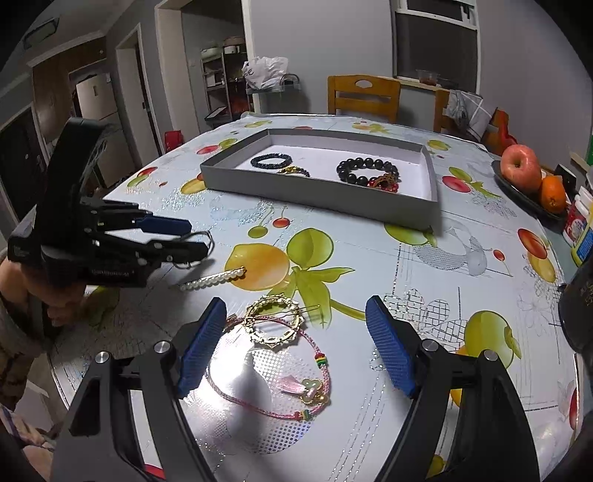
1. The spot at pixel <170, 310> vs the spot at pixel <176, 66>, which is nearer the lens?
the spot at pixel <170, 310>
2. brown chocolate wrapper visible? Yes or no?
no
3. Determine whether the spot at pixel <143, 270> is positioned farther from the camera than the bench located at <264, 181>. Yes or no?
can't see any bench
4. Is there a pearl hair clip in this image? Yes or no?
yes
